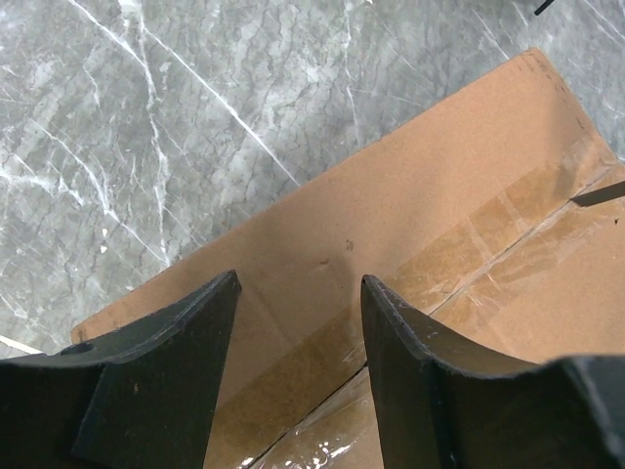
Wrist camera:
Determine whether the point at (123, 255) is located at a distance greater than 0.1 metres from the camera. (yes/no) Yes
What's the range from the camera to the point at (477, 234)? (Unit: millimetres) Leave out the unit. 183
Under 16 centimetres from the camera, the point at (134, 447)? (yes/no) Yes
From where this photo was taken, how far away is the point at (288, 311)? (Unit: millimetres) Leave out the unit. 155
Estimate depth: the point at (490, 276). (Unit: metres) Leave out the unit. 0.182
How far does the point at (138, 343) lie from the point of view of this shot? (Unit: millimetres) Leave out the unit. 80
